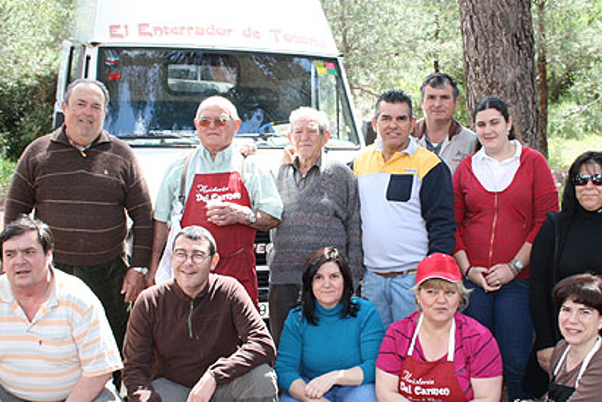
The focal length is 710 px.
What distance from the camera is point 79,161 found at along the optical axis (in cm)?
412

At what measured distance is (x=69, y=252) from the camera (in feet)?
13.7

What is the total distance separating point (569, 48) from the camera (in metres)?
14.0

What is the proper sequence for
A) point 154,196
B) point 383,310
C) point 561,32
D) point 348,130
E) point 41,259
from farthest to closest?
point 561,32 → point 348,130 → point 154,196 → point 383,310 → point 41,259

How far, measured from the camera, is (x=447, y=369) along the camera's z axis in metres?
3.43

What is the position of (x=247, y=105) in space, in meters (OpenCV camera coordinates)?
(-0.43, -0.78, 5.86)

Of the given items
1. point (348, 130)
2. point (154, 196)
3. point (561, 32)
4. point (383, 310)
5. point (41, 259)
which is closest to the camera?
point (41, 259)

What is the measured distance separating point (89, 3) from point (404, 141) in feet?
13.2

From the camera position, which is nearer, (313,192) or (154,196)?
(313,192)

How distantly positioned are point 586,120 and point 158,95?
10688 millimetres

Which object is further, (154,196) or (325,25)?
(325,25)

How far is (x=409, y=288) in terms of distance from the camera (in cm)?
405

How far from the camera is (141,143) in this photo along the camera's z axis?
17.4ft

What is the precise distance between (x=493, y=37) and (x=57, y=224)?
3368 mm

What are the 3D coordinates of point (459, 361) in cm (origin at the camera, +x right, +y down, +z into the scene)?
(79, 80, 344)

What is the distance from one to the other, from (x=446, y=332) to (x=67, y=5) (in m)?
18.2

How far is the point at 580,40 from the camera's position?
45.9 ft

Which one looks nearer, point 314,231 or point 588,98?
point 314,231

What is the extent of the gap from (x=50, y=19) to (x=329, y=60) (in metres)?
13.2

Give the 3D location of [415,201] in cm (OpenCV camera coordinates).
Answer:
(66, 0, 402)

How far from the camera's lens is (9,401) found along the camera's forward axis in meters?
3.62

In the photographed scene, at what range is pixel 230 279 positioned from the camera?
151 inches

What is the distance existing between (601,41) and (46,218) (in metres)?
12.2
